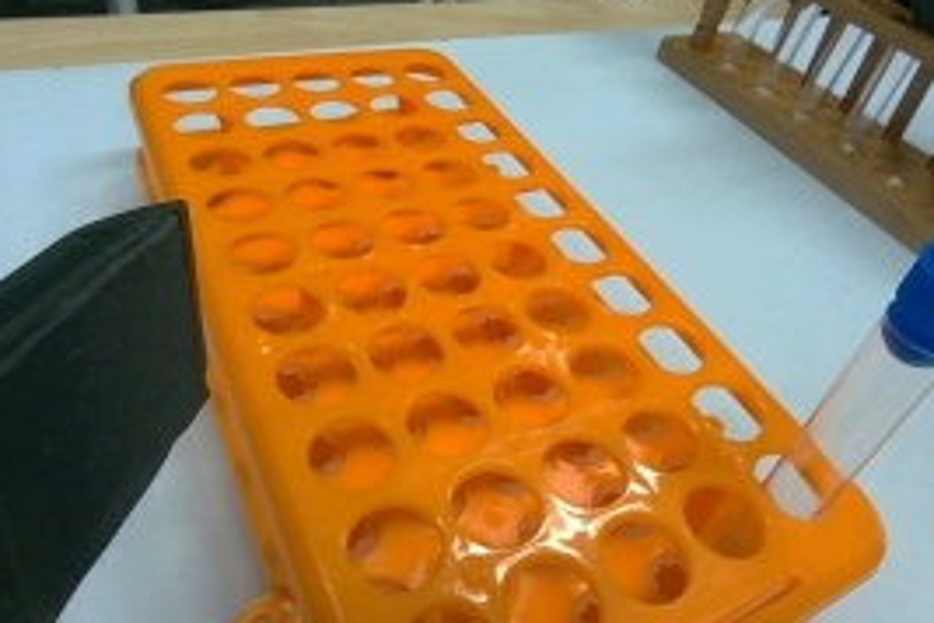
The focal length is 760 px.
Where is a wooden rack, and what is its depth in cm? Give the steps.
Location: (900, 183)
Endpoints: (845, 197), (929, 32)
Size in pixels = sqrt((929 - 845)^2 + (197 - 32)^2) = 185 px
Real size ≈ 8.6 cm
Distance from the camera = focal length * real size / size in pixels = 760 * 8.6 / 185 = 35.3 cm
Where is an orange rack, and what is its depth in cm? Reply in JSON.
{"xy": [508, 439], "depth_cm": 17.0}
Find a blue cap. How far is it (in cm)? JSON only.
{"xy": [918, 313], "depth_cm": 13.4}
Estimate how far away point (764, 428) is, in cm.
18.7
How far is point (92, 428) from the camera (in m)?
0.068
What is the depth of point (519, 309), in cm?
20.3
